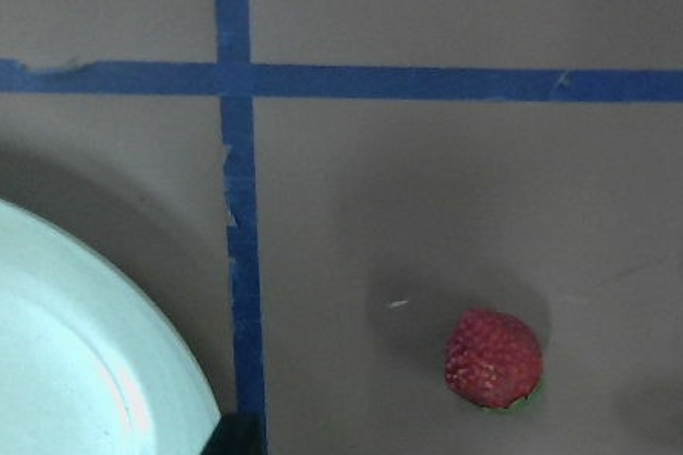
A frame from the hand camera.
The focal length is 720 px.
**gripper has to go right for the plate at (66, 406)?**
no

**distance camera the plate
Give it in metres. Just the number.**
0.237

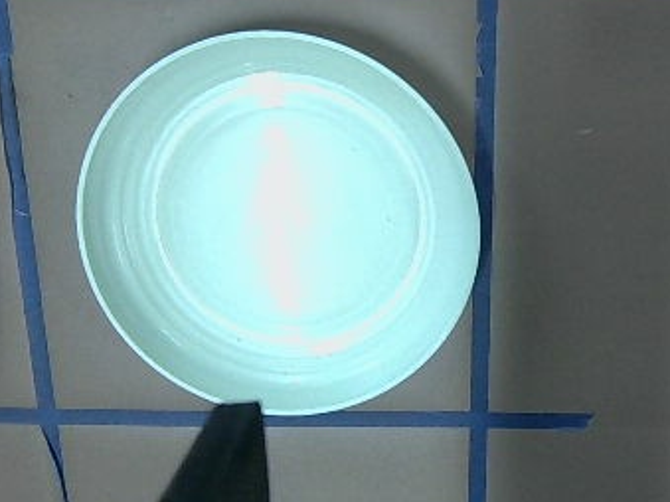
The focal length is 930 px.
**gripper has to go right for the plate at (281, 224)?**
no

**distance camera the plate at (281, 224)
Give it in metres. Just the number.**
0.472

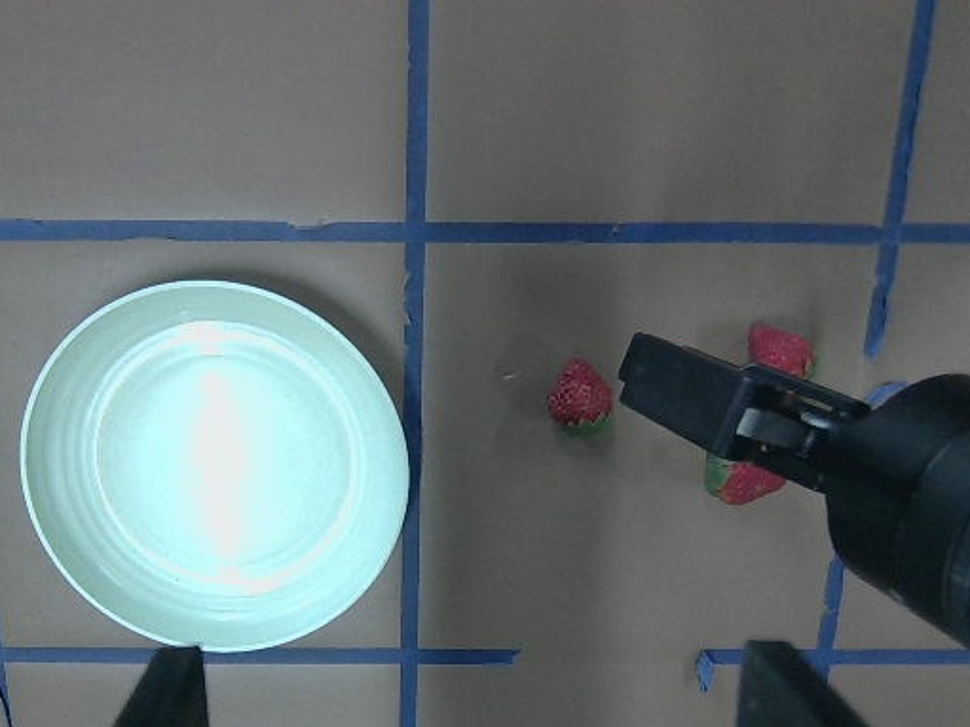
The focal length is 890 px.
**gripper has to go right for the plate at (215, 454)?**
no

**distance camera the plate at (215, 454)
Give it in metres. Just the number.**
0.468

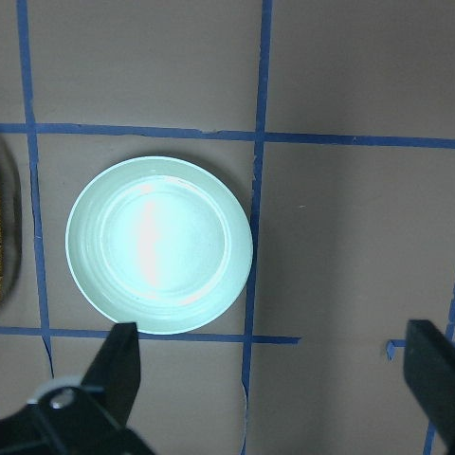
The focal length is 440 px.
**gripper has to go right for the plate at (158, 239)?**
no

**distance camera the plate at (158, 239)
Give it in metres. Just the number.**
0.485

